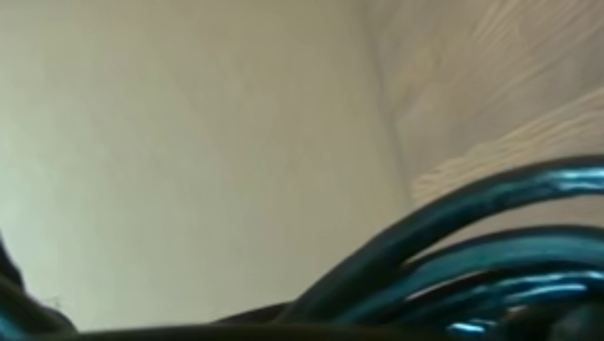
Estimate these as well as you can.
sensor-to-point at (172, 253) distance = 98.8 centimeters
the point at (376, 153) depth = 106.3 centimeters
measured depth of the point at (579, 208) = 51.8 centimeters
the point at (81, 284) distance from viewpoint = 95.7 centimeters
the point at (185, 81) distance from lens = 103.0 centimeters
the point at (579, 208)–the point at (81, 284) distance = 68.9 centimeters
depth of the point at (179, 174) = 100.8 centimeters
